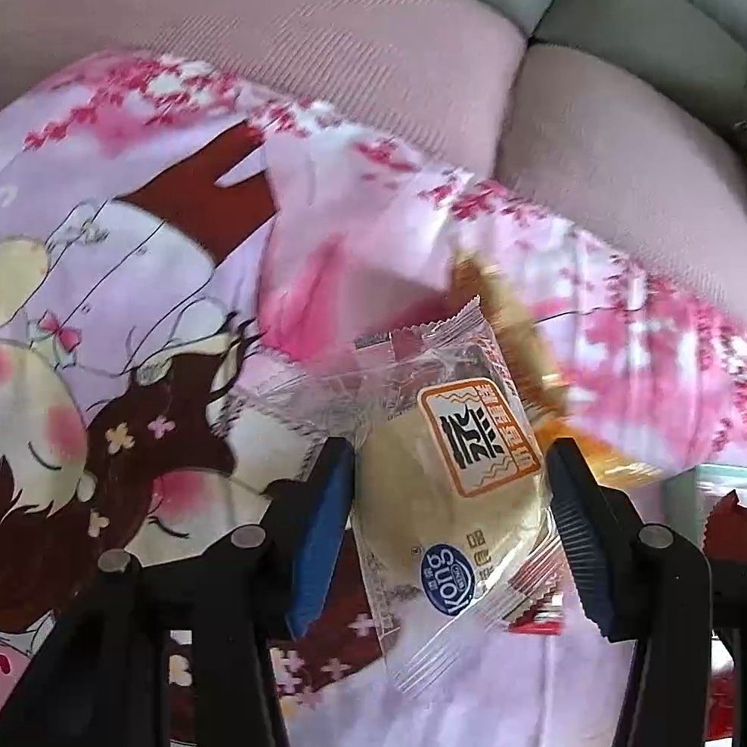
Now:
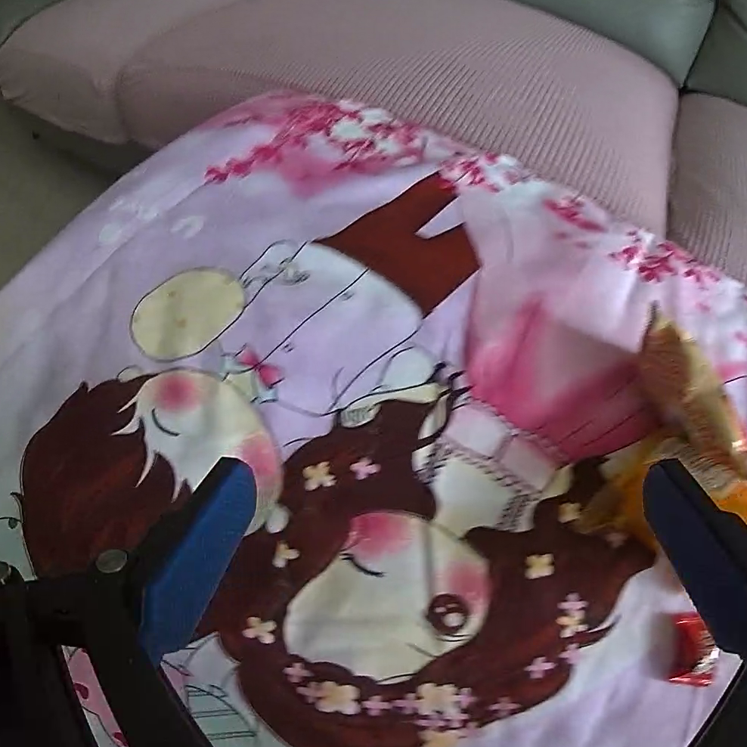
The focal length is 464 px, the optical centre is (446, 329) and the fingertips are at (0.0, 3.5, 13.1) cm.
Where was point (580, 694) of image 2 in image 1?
[414, 650]
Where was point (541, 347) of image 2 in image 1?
[337, 289]
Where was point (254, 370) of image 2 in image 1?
[55, 335]
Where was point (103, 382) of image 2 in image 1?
out of view
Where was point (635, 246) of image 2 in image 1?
[449, 185]
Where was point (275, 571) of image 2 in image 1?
[91, 541]
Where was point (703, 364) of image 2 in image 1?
[510, 298]
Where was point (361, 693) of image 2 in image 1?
[190, 662]
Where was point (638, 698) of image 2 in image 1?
[481, 651]
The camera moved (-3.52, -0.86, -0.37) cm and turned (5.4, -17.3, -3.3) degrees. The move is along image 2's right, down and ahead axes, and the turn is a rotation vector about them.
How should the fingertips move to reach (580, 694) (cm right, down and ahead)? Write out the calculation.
Match in image 1: (414, 650)
Lens distortion: too large to triangulate
Estimated depth ~ 15.7 cm
Right of the camera ~ 6.1 cm
Down from the camera ~ 16.7 cm
Offset = (right, down, depth) - fingertips = (6.1, 16.7, 15.7) - (0.0, 3.5, 13.1) = (6.1, 13.2, 2.6) cm
Between the fingers? no
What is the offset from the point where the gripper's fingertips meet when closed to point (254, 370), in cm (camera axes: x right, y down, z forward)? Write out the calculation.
Match in image 1: (55, 335)
Lens distortion: too large to triangulate
Estimated depth ~ 21.6 cm
Right of the camera ~ -9.5 cm
Down from the camera ~ 2.0 cm
Offset = (right, down, depth) - fingertips = (-9.5, 2.0, 21.6) - (0.0, 3.5, 13.1) = (-9.5, -1.5, 8.5) cm
Between the fingers? no
